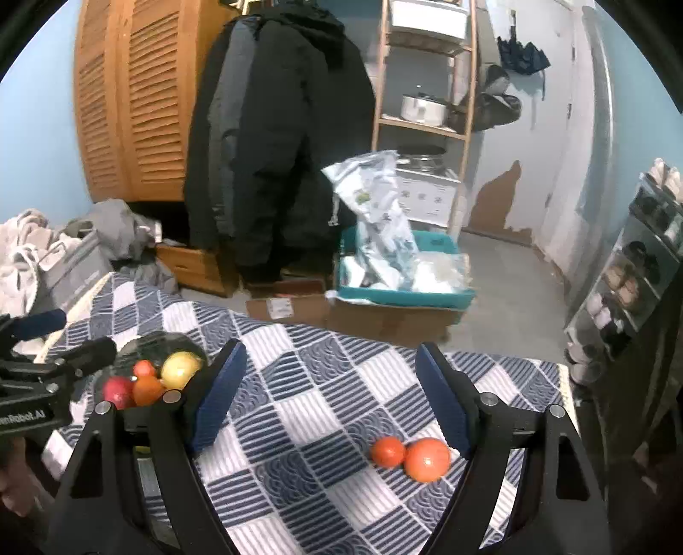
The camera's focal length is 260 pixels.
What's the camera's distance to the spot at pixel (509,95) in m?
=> 0.553
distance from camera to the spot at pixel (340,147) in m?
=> 0.619
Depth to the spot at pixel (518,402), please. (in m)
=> 0.346
